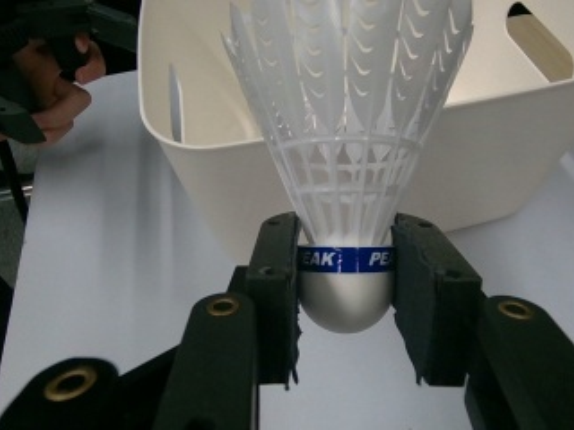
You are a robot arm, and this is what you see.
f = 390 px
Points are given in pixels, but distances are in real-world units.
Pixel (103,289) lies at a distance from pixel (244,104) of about 0.201 metres.
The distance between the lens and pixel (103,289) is 0.304 metres.
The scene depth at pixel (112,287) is 0.305 metres.
